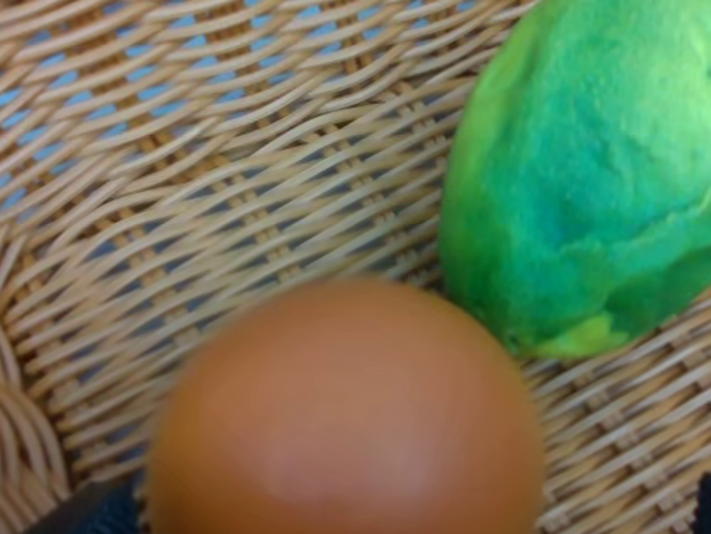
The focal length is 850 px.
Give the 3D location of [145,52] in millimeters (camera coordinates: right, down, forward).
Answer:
(-51, -52, 213)

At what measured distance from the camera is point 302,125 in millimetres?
226

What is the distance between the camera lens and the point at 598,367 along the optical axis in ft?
0.673

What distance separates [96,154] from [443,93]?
0.093 meters

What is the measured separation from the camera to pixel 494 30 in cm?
23.8

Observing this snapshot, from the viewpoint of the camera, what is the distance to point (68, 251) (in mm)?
210

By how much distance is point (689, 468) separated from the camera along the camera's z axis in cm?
19.6

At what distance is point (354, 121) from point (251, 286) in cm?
5.4

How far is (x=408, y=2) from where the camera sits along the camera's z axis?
0.229m

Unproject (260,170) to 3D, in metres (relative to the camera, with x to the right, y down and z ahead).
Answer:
(-0.025, -0.025, 0.222)

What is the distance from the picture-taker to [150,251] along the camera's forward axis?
0.212 metres

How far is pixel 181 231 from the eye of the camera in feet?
0.704

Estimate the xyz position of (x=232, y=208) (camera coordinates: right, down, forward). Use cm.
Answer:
(-3.1, -1.5, 21.8)

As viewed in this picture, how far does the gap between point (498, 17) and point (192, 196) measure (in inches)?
3.83

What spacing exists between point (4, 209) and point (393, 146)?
97mm

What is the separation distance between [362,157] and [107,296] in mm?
73

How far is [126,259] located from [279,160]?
0.046 meters

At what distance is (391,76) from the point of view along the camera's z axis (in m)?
0.231
